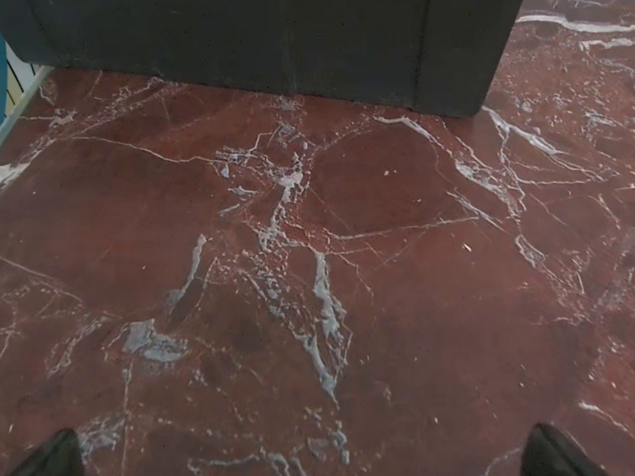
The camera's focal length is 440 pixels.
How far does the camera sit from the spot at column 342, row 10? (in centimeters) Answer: Looks like 22.1 centimeters.
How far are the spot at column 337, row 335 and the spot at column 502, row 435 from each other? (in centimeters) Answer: ~7.7 centimeters
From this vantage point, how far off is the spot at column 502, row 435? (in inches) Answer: That's 7.6 inches.
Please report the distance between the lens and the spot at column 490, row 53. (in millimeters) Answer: The camera is 228 millimeters from the spot at column 490, row 53.
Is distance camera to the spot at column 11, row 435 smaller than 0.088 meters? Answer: No
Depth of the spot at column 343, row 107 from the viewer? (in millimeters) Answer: The camera is 284 millimeters from the spot at column 343, row 107.
